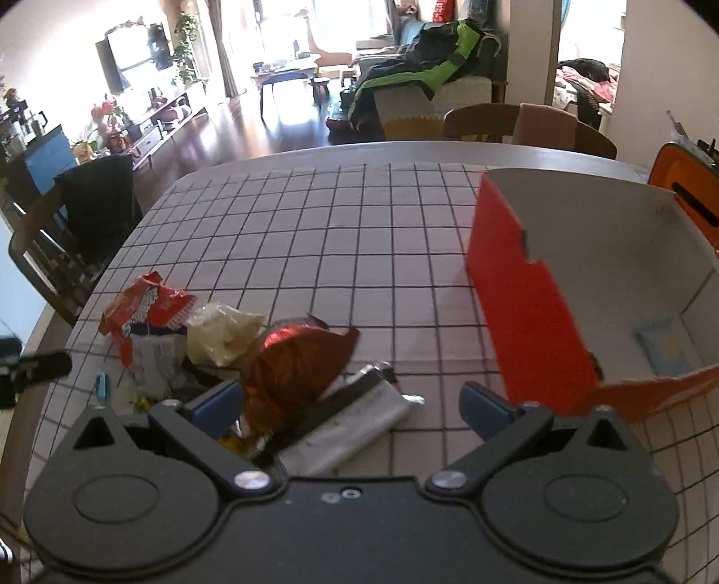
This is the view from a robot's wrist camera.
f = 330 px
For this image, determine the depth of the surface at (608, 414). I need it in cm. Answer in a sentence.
The surface at (608, 414) has a depth from the camera of 6.7 cm.

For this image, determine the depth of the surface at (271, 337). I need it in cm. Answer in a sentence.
The surface at (271, 337) has a depth from the camera of 22.0 cm.

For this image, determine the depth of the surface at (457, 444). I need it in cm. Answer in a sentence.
The surface at (457, 444) has a depth from the camera of 21.9 cm.

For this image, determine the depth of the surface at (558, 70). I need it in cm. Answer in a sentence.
The surface at (558, 70) has a depth from the camera of 230.1 cm.

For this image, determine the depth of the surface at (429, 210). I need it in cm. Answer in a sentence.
The surface at (429, 210) has a depth from the camera of 39.5 cm.

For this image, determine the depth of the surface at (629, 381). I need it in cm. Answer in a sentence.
The surface at (629, 381) has a depth from the camera of 11.7 cm.

